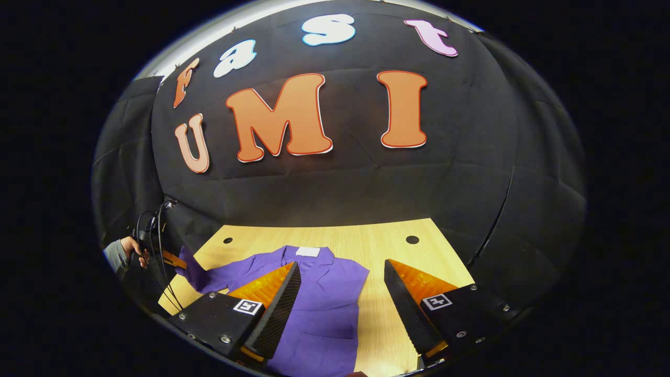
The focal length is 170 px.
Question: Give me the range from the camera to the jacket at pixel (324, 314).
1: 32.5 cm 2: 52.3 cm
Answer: 1

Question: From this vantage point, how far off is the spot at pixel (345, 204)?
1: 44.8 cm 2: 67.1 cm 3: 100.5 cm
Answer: 2

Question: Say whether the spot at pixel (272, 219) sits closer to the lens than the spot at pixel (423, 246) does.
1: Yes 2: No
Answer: 2

